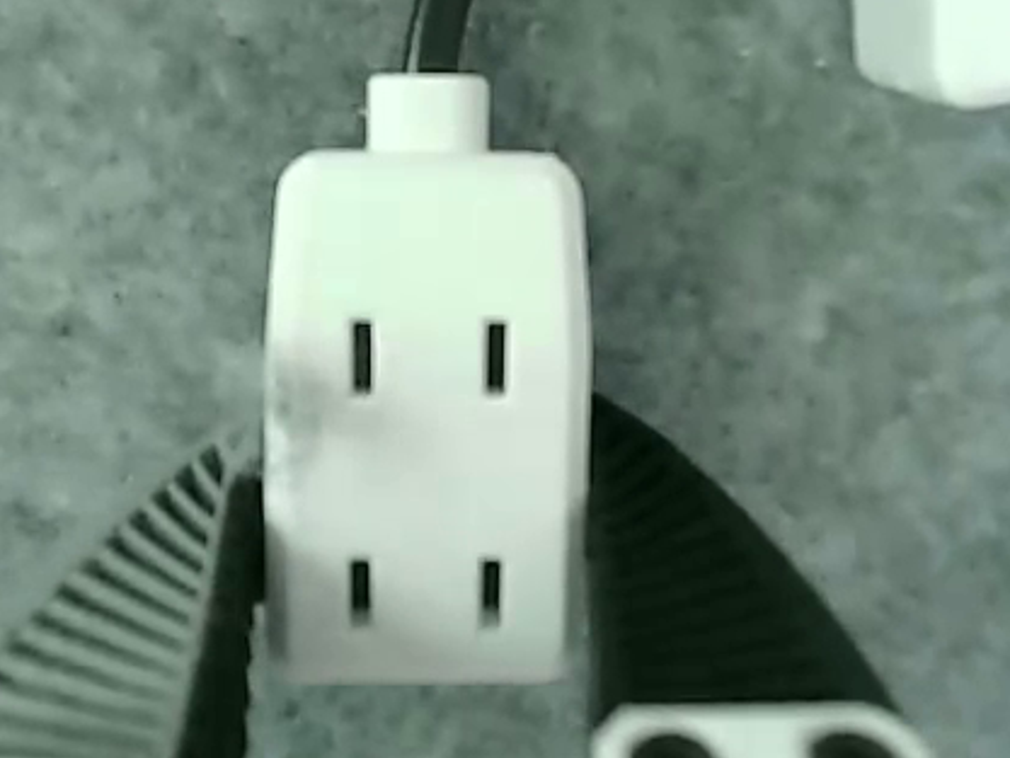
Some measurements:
Compute the real length of the white outlet block at pixel (427, 316). Use centimetres. Format: JSON

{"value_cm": 5.5}

Edge to edge, how wide is the white outlet block at pixel (427, 316) in centimetres? Format: JSON

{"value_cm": 2.9}

What's the range from the camera to the white outlet block at pixel (427, 316) in centimetres? Format: JSON

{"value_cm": 9.6}

